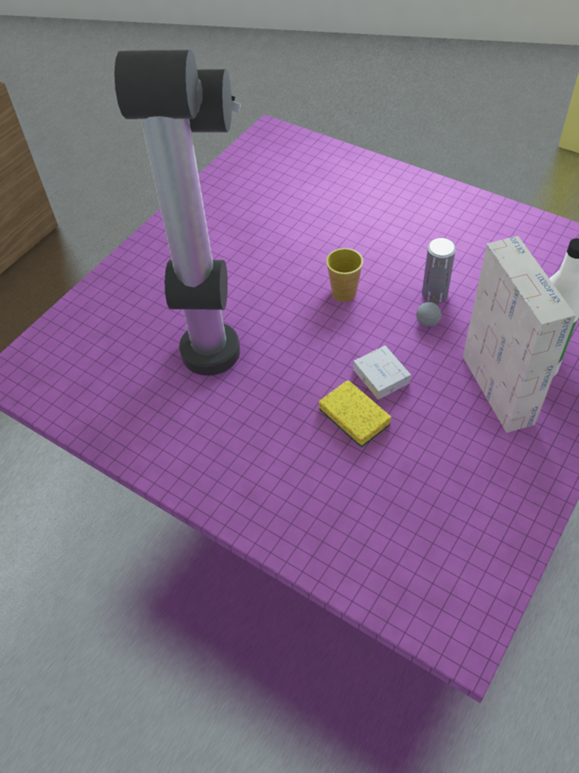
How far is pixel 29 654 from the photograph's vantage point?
1.78 metres

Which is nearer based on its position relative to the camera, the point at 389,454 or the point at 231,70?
the point at 389,454

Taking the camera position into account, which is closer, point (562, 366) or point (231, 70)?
point (562, 366)

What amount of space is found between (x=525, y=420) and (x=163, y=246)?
861 millimetres

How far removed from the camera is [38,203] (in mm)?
2568

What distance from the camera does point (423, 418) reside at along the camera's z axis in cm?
137.0

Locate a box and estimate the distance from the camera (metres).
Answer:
[516, 333], 1.204 metres

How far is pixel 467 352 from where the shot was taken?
1.43 metres

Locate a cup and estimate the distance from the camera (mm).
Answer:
(344, 281), 1494 mm

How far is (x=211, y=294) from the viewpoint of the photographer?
129.3cm

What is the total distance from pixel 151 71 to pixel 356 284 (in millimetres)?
648

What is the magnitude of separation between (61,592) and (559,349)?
1326 mm

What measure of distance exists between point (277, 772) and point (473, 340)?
994mm

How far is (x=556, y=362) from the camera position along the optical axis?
3.964 feet

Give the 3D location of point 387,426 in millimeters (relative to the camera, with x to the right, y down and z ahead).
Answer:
(175, 72, 1359)

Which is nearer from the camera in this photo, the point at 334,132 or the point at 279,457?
the point at 279,457

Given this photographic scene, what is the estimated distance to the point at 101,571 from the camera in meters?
1.90

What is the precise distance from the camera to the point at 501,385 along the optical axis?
1309 mm

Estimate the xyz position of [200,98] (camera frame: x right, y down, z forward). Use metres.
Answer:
(-0.127, -0.408, 1.076)
